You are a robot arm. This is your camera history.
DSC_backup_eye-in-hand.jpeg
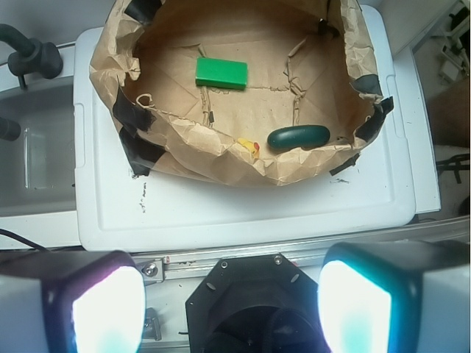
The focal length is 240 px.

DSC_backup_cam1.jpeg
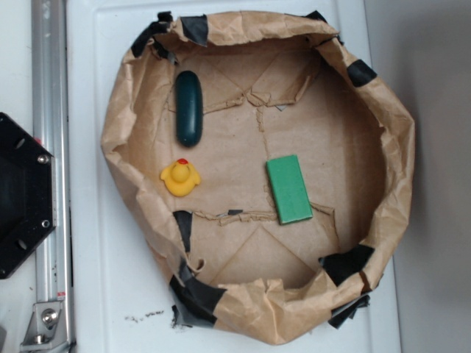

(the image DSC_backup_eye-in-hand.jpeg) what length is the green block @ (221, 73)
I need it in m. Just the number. 0.064
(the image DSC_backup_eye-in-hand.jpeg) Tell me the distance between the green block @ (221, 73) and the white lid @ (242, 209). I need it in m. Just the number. 0.169
